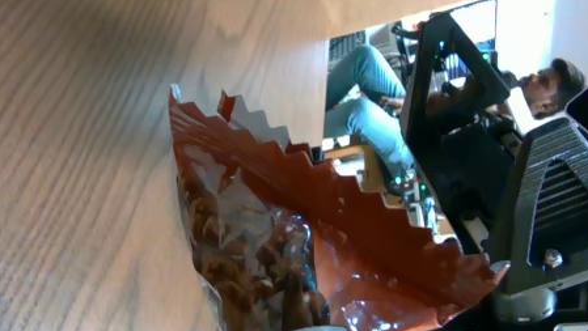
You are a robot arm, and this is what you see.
(1) As seen in the photo, which lies farther from the camera: the surface at (x=548, y=270) or the surface at (x=301, y=24)? Answer in a sentence.
Solution: Depth comparison of the surface at (x=548, y=270) and the surface at (x=301, y=24): the farther is the surface at (x=301, y=24).
(2) What's the depth of the surface at (x=299, y=4) in this frame? [m] Answer in a sentence.
Solution: The surface at (x=299, y=4) sits 0.622 m from the camera.
(3) Depth check: which is nearer the camera, the surface at (x=316, y=90) or the surface at (x=379, y=5)? Answer in a sentence.
Solution: Comparing the surface at (x=316, y=90) and the surface at (x=379, y=5), the smaller distance from the camera belongs to the surface at (x=316, y=90).
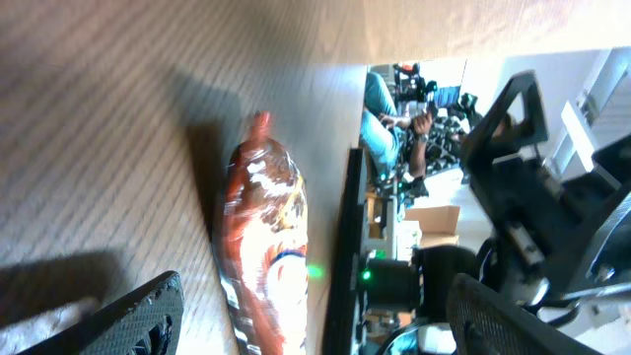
(4) As seen in the photo, which lies farther from the camera: the surface at (x=268, y=287) or the surface at (x=93, y=131)? Answer in a sentence.
Solution: Depth comparison of the surface at (x=268, y=287) and the surface at (x=93, y=131): the farther is the surface at (x=268, y=287).
(5) What's the depth of the surface at (x=332, y=60) in this frame? [m] Answer in a sentence.
Solution: The surface at (x=332, y=60) sits 0.381 m from the camera.
(6) Depth check: which is nearer the camera, the surface at (x=239, y=306) or the surface at (x=607, y=254)? Answer in a sentence.
Solution: Comparing the surface at (x=239, y=306) and the surface at (x=607, y=254), the smaller distance from the camera belongs to the surface at (x=239, y=306).
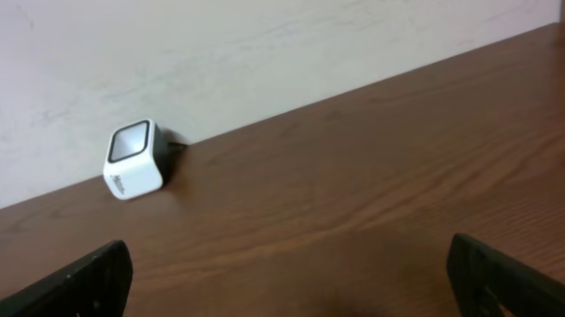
(7) As seen in the photo, which lies farther from the camera: the surface at (x=168, y=260) or the surface at (x=550, y=46)? Answer in a sentence.
Solution: Depth comparison of the surface at (x=168, y=260) and the surface at (x=550, y=46): the farther is the surface at (x=550, y=46).
(8) What's the depth of the surface at (x=92, y=192) in this frame? [m] Answer in a sentence.
Solution: The surface at (x=92, y=192) sits 0.579 m from the camera.
(9) Depth check: which is nearer the camera, the surface at (x=363, y=16) or the surface at (x=458, y=136)? Answer in a sentence.
Solution: Comparing the surface at (x=363, y=16) and the surface at (x=458, y=136), the smaller distance from the camera belongs to the surface at (x=458, y=136).
